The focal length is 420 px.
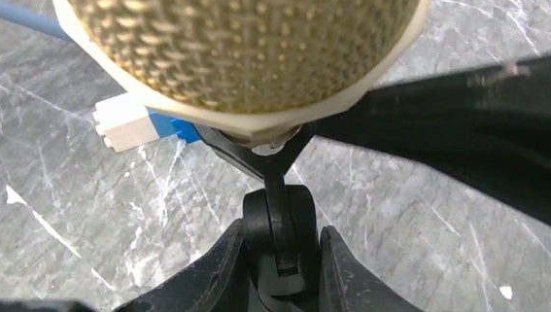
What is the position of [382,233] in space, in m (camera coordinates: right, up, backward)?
(0.081, -0.058, -0.308)

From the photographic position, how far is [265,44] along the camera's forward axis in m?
0.057

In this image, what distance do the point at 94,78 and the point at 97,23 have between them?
15.74 inches

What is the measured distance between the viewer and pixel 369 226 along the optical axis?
311 mm

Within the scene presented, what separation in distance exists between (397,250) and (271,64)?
0.267 meters

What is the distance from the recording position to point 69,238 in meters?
0.326

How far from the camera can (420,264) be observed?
0.955 ft

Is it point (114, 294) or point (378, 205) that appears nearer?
point (114, 294)

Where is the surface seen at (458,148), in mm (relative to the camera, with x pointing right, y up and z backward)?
(38, 2, -85)

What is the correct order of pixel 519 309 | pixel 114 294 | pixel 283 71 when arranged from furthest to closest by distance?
pixel 114 294 > pixel 519 309 > pixel 283 71

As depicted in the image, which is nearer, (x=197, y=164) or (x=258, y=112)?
(x=258, y=112)

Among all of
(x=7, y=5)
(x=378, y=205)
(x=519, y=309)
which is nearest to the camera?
(x=519, y=309)

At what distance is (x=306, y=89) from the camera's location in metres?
0.069

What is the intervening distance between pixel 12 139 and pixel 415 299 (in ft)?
1.194

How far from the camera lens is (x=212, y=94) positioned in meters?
0.068

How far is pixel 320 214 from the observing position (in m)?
0.321

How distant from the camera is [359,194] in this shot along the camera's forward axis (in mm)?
328

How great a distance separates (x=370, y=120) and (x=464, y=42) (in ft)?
1.299

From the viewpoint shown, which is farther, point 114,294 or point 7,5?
point 7,5

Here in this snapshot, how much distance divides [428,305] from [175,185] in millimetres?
214

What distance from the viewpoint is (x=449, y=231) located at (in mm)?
304

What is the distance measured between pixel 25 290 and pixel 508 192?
0.326 m

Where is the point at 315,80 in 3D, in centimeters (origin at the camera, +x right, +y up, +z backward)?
(0.6, 1.2, -6.6)
